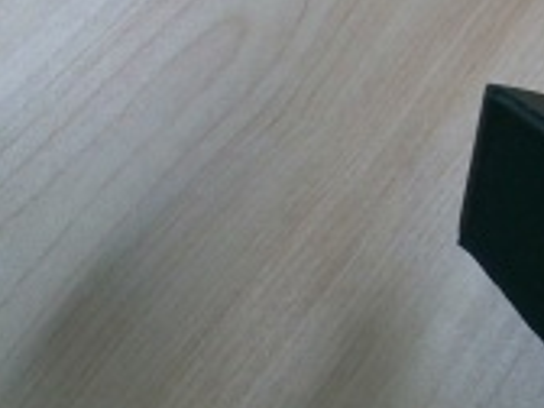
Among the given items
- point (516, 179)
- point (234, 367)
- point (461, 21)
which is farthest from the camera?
point (461, 21)

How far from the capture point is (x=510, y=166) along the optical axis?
0.312ft

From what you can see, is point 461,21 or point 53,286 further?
point 461,21

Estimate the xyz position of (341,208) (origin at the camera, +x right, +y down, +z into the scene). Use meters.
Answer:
(0.012, 0.001, 0.133)

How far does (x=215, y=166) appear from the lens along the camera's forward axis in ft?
0.44

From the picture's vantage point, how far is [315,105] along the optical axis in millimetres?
138

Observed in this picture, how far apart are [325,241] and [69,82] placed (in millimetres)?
58

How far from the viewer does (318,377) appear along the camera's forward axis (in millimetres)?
124

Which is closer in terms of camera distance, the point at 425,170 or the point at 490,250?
the point at 490,250

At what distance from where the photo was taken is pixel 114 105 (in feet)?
0.44

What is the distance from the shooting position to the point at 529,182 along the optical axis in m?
0.09

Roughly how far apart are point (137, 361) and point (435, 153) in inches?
2.63

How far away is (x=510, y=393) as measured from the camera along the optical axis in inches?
4.96

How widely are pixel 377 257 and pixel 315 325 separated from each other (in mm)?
17

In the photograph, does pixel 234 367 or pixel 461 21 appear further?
pixel 461 21

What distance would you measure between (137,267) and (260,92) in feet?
0.14

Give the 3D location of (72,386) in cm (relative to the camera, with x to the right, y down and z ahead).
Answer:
(-3.4, 3.1, 11.9)

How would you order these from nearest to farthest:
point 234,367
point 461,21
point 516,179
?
point 516,179, point 234,367, point 461,21

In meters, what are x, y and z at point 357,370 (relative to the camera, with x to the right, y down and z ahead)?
(0.014, 0.028, 0.125)

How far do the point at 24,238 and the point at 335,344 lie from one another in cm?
5.9

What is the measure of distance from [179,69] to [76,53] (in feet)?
0.07

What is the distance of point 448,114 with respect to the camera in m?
0.14

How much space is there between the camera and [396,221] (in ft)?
0.44
